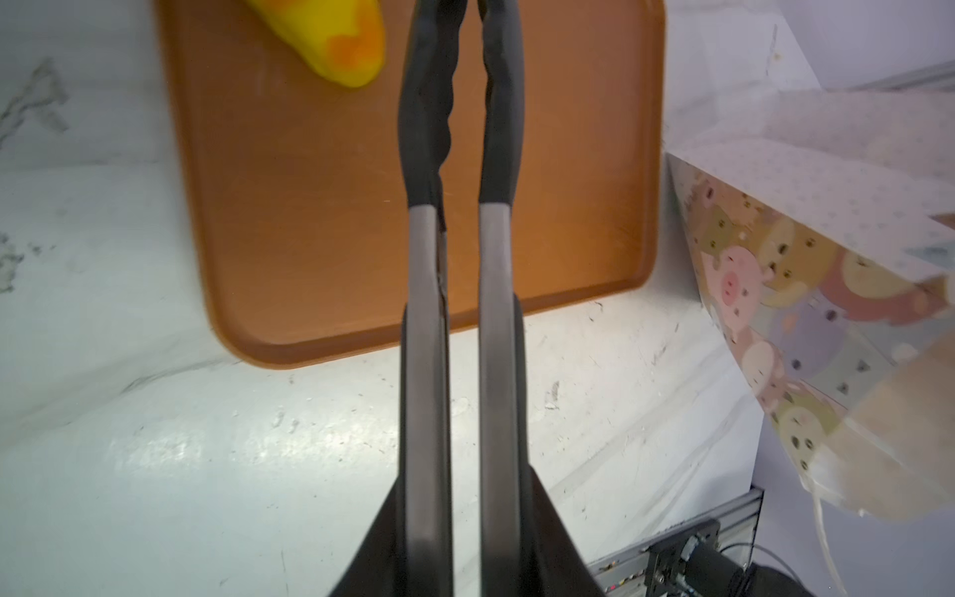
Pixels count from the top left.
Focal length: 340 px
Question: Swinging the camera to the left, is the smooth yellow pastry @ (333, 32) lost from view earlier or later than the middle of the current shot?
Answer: Later

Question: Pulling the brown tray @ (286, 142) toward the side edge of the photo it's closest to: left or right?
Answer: Left

